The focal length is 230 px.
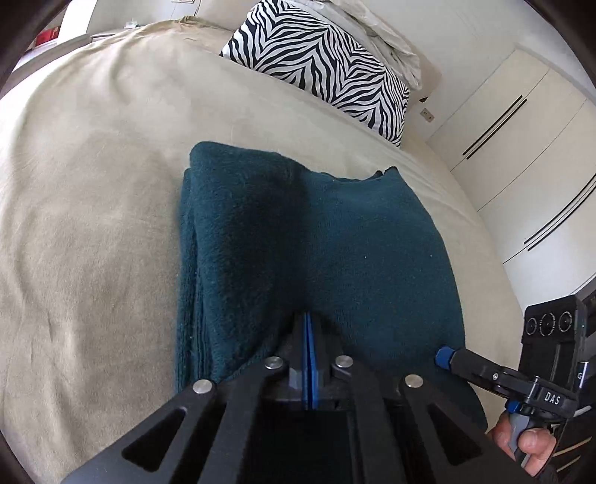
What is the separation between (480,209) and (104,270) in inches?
89.70

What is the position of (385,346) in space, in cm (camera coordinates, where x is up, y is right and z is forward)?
(-6.0, 5.8, 14.0)

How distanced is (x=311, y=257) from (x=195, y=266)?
68mm

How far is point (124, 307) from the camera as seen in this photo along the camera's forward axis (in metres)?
0.080

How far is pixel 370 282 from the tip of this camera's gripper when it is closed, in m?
0.058

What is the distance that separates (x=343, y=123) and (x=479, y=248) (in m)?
0.509

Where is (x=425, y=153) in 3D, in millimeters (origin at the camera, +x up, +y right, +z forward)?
(472, 574, 851)

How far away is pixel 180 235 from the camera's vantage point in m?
0.115

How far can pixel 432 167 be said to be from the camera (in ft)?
2.418

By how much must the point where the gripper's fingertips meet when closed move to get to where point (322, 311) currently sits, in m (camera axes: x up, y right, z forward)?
(0.003, 0.014, 0.001)

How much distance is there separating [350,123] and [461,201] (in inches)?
23.55

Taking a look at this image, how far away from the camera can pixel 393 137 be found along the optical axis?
0.593 meters

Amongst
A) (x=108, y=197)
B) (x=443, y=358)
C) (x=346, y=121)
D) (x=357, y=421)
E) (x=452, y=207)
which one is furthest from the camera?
(x=452, y=207)

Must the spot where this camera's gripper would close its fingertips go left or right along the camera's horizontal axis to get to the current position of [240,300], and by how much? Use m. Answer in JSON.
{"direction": "left", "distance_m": 0.026}

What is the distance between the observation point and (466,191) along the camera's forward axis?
5.440 ft

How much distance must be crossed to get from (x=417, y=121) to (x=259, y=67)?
212.0cm

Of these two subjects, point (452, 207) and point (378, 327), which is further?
point (452, 207)

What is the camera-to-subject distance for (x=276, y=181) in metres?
0.135

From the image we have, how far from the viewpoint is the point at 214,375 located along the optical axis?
3.34 inches

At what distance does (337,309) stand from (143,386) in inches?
4.51

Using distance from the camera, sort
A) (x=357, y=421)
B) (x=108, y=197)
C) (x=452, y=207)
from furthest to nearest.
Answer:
(x=452, y=207) → (x=108, y=197) → (x=357, y=421)

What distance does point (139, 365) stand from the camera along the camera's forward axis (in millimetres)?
72

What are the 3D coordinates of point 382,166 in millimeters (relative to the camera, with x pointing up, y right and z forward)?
(161, 147, 361)

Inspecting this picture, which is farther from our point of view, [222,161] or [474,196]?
[474,196]

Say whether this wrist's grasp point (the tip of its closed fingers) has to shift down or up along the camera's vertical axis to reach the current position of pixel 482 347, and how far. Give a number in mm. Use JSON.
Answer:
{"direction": "down", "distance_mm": 103}

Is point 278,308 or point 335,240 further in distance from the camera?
point 335,240

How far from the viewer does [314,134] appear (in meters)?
0.276
